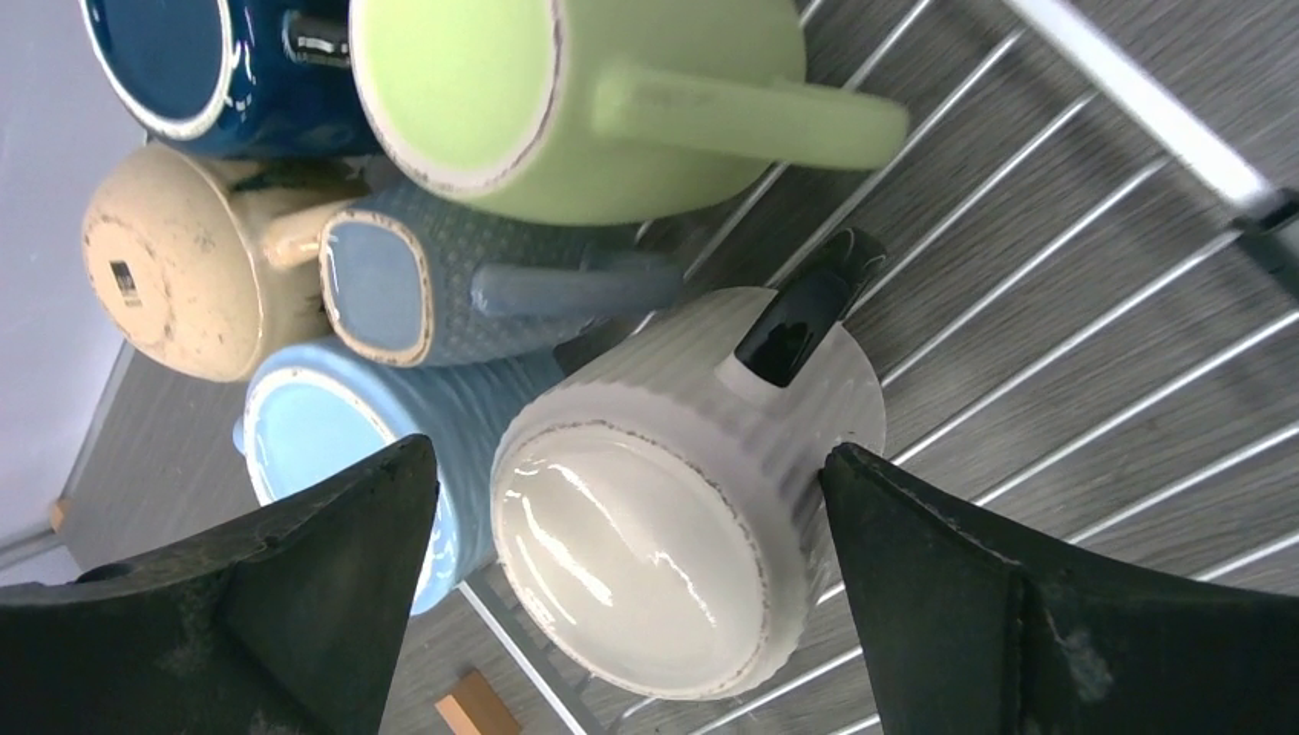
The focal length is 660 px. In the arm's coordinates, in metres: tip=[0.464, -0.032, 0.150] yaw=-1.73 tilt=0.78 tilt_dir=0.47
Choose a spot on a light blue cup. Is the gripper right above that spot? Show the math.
Light blue cup: at (461, 287)
Going straight down, the gripper lands at: (627, 455)
Gap right in the image: about -0.057 m
Gap up in the image: about 0.033 m
Image right, in the arm's axes = (cos(yaw), sin(yaw)) = (cos(-1.73), sin(-1.73)) = (-0.159, -0.987)
Image up, in the arm's axes = (-sin(yaw), cos(yaw)) = (0.987, -0.159)
Move = gap right * image right + gap up * image up = -0.057 * (-0.159, -0.987) + 0.033 * (0.987, -0.159) = (0.042, 0.051) m
New position = tip + move = (0.464, -0.032) + (0.042, 0.051) = (0.506, 0.019) m
Distance to move = sqrt(0.042^2 + 0.051^2) = 0.066 m
Lined up (within 0.02 m)? 0.066 >= 0.02, so no
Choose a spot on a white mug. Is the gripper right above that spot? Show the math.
White mug: at (660, 532)
Going straight down, the gripper lands at: (627, 455)
Gap right in the image: about 0.013 m
Gap up in the image: about -0.012 m
Image right, in the arm's axes = (cos(yaw), sin(yaw)) = (cos(-1.73), sin(-1.73)) = (-0.159, -0.987)
Image up, in the arm's axes = (-sin(yaw), cos(yaw)) = (0.987, -0.159)
Move = gap right * image right + gap up * image up = 0.013 * (-0.159, -0.987) + (-0.012) * (0.987, -0.159) = (-0.014, -0.011) m
New position = tip + move = (0.464, -0.032) + (-0.014, -0.011) = (0.450, -0.043) m
Distance to move = sqrt((-0.014)^2 + (-0.011)^2) = 0.018 m
Lined up (within 0.02 m)? 0.018 < 0.02, so yes
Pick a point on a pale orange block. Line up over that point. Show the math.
Pale orange block: at (475, 700)
Going straight down, the gripper lands at: (627, 455)
Gap right in the image: about -0.193 m
Gap up in the image: about -0.254 m
Image right, in the arm's axes = (cos(yaw), sin(yaw)) = (cos(-1.73), sin(-1.73)) = (-0.159, -0.987)
Image up, in the arm's axes = (-sin(yaw), cos(yaw)) = (0.987, -0.159)
Move = gap right * image right + gap up * image up = -0.193 * (-0.159, -0.987) + (-0.254) * (0.987, -0.159) = (-0.220, 0.231) m
New position = tip + move = (0.464, -0.032) + (-0.220, 0.231) = (0.244, 0.199) m
Distance to move = sqrt((-0.220)^2 + 0.231^2) = 0.319 m
Lined up before the move (within 0.02 m)? 0.319 >= 0.02, so no
